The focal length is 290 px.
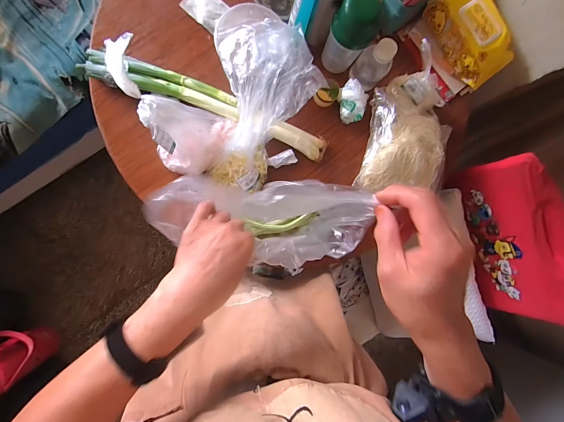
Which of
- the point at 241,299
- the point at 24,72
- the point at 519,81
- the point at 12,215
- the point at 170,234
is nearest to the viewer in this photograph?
the point at 170,234

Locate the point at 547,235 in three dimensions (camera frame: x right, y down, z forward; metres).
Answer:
(0.615, 0.056, 0.683)

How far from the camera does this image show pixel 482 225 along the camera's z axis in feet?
2.55

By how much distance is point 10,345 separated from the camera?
1.05 metres

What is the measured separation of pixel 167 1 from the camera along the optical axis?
2.041ft

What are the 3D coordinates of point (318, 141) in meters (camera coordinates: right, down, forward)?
(0.083, -0.159, 0.655)

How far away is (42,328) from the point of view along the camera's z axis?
3.862ft

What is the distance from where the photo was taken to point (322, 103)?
66.6 centimetres

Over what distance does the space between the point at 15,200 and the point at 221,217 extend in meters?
1.26

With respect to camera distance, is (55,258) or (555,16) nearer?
(555,16)

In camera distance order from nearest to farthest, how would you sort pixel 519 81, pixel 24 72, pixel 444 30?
pixel 444 30, pixel 519 81, pixel 24 72

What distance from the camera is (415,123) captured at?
0.62 m

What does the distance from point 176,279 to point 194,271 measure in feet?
0.06

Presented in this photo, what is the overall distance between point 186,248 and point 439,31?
0.71m

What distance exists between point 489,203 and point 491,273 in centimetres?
20.8

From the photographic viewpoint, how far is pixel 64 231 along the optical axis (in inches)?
49.33

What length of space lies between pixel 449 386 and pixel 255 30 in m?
0.56

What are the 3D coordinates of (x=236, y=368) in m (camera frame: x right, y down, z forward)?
(-0.060, 0.204, 0.380)

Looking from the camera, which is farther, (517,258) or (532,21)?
(517,258)

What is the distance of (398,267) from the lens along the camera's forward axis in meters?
0.25

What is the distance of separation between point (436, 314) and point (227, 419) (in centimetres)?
20.8

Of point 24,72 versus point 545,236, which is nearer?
point 545,236

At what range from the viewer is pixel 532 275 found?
719 millimetres
